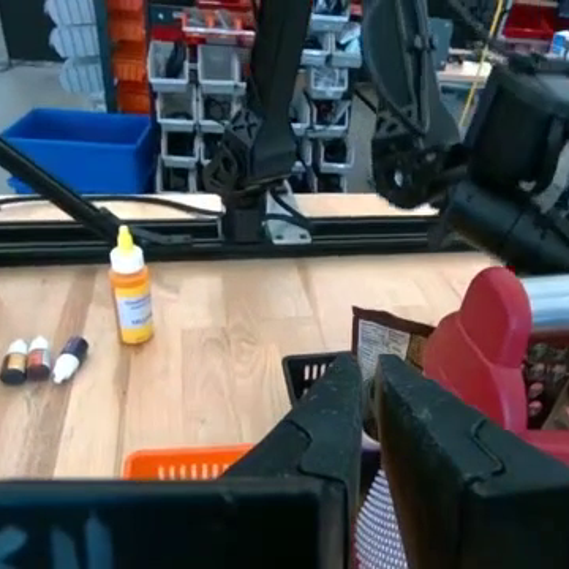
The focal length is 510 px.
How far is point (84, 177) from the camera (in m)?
2.03
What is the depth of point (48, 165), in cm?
197.8
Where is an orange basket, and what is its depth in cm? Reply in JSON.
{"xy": [174, 463], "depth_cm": 34.4}
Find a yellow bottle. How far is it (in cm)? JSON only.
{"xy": [128, 271], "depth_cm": 44.9}
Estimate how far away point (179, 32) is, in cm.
212.9
